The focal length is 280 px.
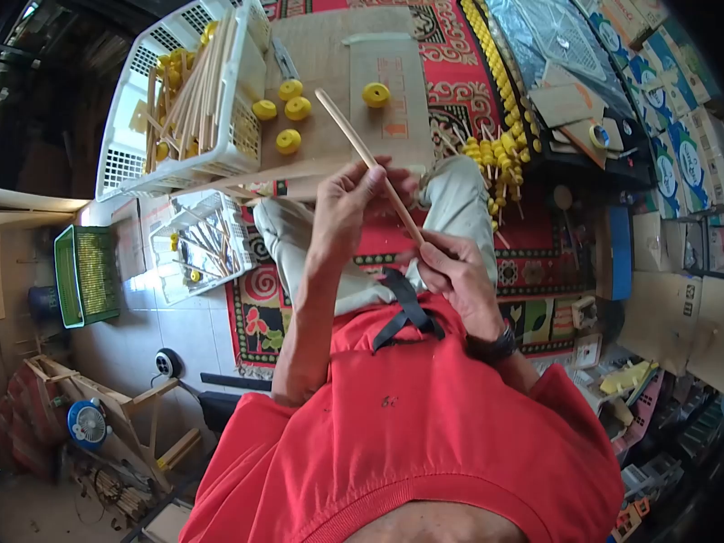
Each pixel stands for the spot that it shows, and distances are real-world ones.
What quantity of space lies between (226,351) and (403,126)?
1.186 meters

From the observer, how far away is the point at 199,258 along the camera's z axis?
3.509 ft

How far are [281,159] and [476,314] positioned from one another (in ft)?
1.352

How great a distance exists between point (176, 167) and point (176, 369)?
1328mm

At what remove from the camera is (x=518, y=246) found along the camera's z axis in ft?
3.207

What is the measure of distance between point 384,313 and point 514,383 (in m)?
0.257

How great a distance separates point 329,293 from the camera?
0.320 metres

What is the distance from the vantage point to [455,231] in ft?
1.751

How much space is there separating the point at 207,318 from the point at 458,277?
1240 millimetres

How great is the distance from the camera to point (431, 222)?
580 mm

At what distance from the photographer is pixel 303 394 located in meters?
0.323

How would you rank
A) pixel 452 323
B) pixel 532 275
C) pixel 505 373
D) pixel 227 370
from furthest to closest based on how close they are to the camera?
pixel 227 370
pixel 532 275
pixel 452 323
pixel 505 373

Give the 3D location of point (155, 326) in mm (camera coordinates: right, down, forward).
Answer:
(-1167, 307, 1243)

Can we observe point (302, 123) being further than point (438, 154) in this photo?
No

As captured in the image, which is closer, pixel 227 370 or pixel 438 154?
pixel 438 154

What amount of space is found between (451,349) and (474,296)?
6.8cm

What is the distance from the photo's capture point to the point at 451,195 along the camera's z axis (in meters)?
0.559

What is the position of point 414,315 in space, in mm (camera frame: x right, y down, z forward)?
(84, 70, 437)

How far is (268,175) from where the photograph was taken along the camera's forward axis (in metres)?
0.474

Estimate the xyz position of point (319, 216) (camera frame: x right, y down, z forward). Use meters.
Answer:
(-0.044, -0.057, 0.286)

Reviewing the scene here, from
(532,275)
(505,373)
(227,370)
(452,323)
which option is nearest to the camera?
(505,373)

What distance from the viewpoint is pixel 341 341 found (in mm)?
471
